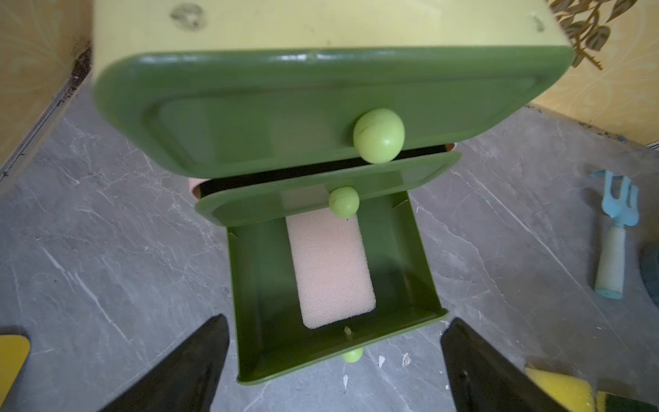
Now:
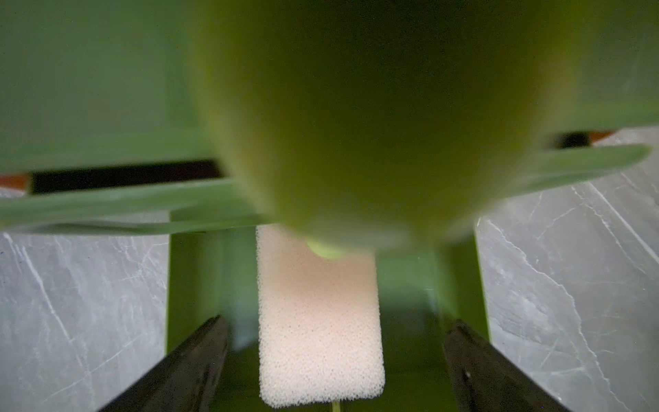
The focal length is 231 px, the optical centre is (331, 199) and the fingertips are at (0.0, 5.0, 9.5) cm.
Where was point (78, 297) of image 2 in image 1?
[132, 306]
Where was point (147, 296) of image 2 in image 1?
[191, 294]
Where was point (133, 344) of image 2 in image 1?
[184, 333]
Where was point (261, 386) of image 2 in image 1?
[303, 316]
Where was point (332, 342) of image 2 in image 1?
[342, 283]
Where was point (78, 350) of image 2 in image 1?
[137, 347]
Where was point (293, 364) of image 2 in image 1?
[321, 300]
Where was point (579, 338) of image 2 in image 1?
[484, 273]
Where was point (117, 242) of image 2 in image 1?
[160, 257]
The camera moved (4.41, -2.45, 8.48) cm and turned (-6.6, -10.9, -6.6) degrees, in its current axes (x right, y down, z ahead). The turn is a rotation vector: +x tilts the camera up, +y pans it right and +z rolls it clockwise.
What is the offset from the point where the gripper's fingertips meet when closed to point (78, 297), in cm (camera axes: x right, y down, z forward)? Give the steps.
Match in image 1: (132, 306)
Lens distortion: small
Corrected for the turn = (132, 306) rotated by (6.6, 10.9, 6.6) degrees = (196, 247)
Parallax in x = 196 - 78 = 118 px
Pixels from centre = 196 - 331 = -135 px
Depth = (focal length * move right - pixels from centre * move ahead) / parallax = (231 * 4.41 - (-135) * 8.48) / 118 = (1018.71 - (-1144.8)) / 118 = 2163.51 / 118 = 18.3 cm
Right of the camera: about -20.1 cm
Down from the camera: about 7.3 cm
From the fingertips = (right, down, depth) - fingertips = (-20.1, 7.3, 18.3) - (0.0, 5.0, 9.5) = (-20.1, 2.3, 8.8) cm
If I closed now, would that point be between the fingertips? no
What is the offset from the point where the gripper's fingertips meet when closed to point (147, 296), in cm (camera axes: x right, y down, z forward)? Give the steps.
Match in image 1: (191, 294)
Lens distortion: small
Corrected for the turn = (191, 294) rotated by (6.6, 10.9, 6.6) degrees = (242, 245)
Parallax in x = 242 - 147 = 95 px
Pixels from centre = 242 - 331 = -89 px
Depth = (focal length * move right - pixels from centre * move ahead) / parallax = (231 * 4.41 - (-89) * 8.48) / 95 = (1018.71 - (-754.72)) / 95 = 1773.43 / 95 = 18.7 cm
Right of the camera: about -15.0 cm
Down from the camera: about 7.3 cm
From the fingertips = (right, down, depth) - fingertips = (-15.0, 7.3, 18.7) - (0.0, 5.0, 9.5) = (-15.0, 2.3, 9.2) cm
If I closed now, would that point be between the fingertips? no
